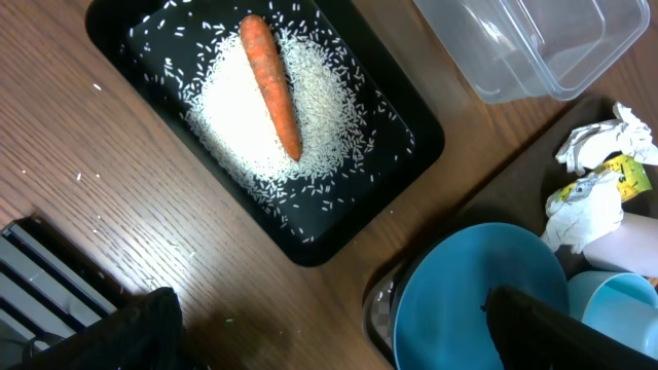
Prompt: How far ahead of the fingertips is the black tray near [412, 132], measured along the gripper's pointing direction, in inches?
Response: 10.3 inches

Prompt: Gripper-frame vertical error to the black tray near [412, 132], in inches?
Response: down by 1.1 inches

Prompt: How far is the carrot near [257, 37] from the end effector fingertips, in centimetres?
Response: 25.1 centimetres

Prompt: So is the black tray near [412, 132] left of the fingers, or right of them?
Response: right

